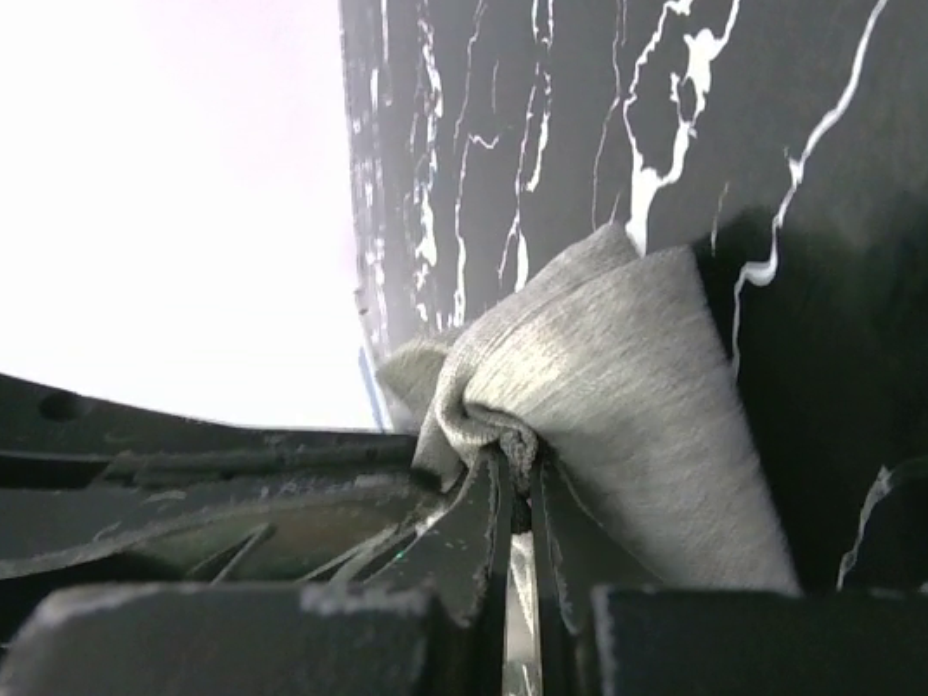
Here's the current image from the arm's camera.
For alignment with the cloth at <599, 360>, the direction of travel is right.
